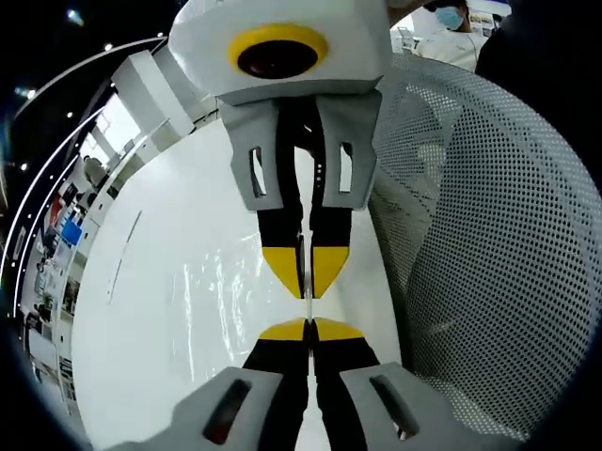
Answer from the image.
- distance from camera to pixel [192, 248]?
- ~277 mm.
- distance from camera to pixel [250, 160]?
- ~98 mm.
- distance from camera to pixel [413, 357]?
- ~138 mm.
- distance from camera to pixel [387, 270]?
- ~205 mm.
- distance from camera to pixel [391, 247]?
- ~206 mm.
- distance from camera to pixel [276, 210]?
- ~109 mm.
